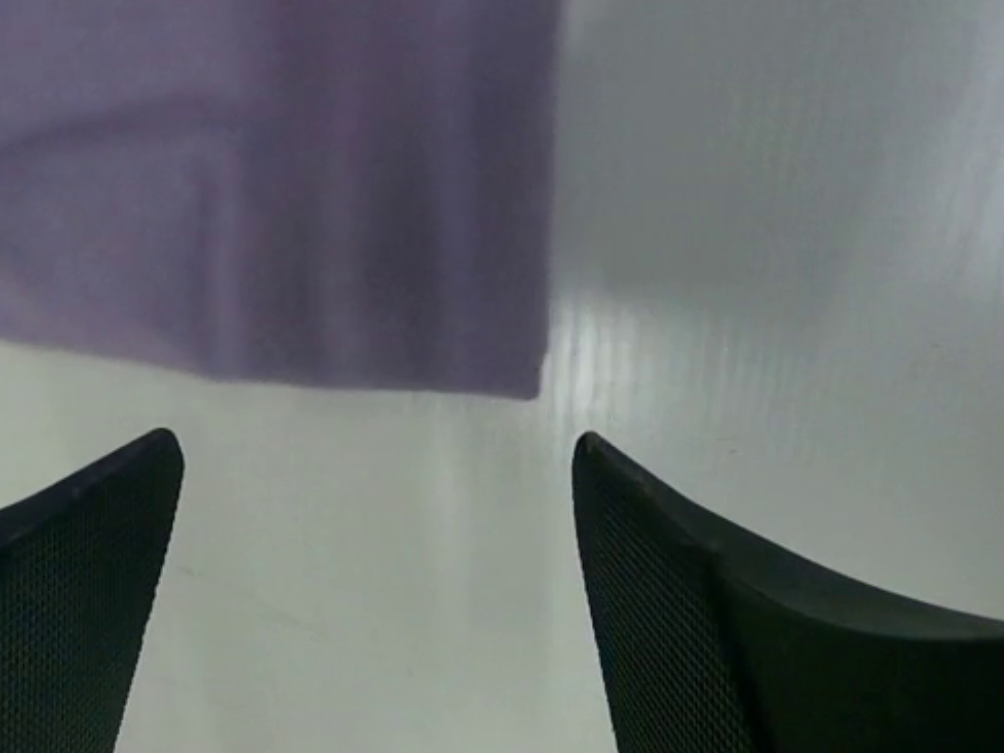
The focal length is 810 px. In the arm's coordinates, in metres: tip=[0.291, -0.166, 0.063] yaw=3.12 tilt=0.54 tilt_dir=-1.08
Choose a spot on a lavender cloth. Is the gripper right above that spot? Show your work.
Lavender cloth: pixel (204, 112)
Where the gripper would land: (440, 342)
Offset right in the image ~ -0.056 m
Offset up in the image ~ 0.052 m
Image right, in the arm's axes = (cos(yaw), sin(yaw)) = (cos(3.12), sin(3.12)) = (-1.000, 0.022)
Image up, in the arm's axes = (-sin(yaw), cos(yaw)) = (-0.022, -1.000)
Move = offset right * image right + offset up * image up = -0.056 * (-1.000, 0.022) + 0.052 * (-0.022, -1.000) = (0.055, -0.053) m
New position = tip + move = (0.291, -0.166) + (0.055, -0.053) = (0.346, -0.219) m
Length of the move = sqrt(0.055**2 + (-0.053)**2) = 0.076 m
Lined up (within 0.02 m)? 0.076 >= 0.02, so no
